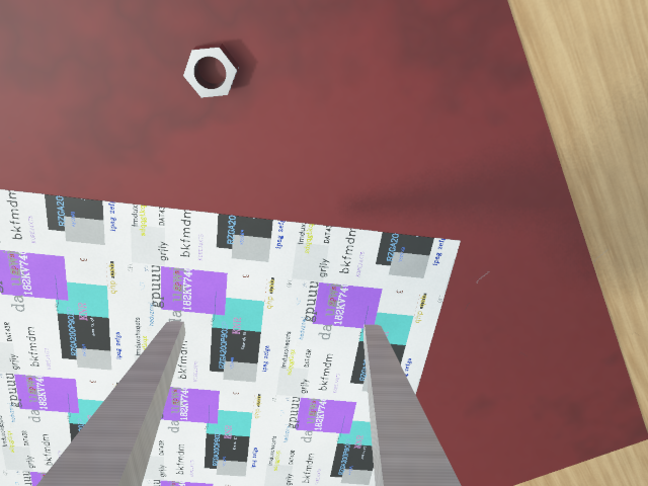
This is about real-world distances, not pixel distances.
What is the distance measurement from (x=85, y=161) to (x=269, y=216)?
2.32 inches

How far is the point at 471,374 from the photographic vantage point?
217 millimetres

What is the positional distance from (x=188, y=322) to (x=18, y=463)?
0.106 metres

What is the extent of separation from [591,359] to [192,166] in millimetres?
166

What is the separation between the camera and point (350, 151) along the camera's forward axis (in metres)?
0.172

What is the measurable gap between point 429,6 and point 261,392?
0.491 feet

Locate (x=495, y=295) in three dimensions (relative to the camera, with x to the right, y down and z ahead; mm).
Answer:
(62, 19, 200)

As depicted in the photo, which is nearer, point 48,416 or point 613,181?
point 613,181

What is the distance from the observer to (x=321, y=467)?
240 millimetres

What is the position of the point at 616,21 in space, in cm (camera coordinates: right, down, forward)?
(8.3, -6.3, 15.7)

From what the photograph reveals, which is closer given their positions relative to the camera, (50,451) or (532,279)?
(532,279)

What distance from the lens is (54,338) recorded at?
0.664 feet

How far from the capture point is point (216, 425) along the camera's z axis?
226 millimetres

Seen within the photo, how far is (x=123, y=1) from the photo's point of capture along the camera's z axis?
150 mm

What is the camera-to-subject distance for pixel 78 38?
0.154 meters

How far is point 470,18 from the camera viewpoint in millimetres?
154

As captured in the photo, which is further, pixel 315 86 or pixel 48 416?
pixel 48 416
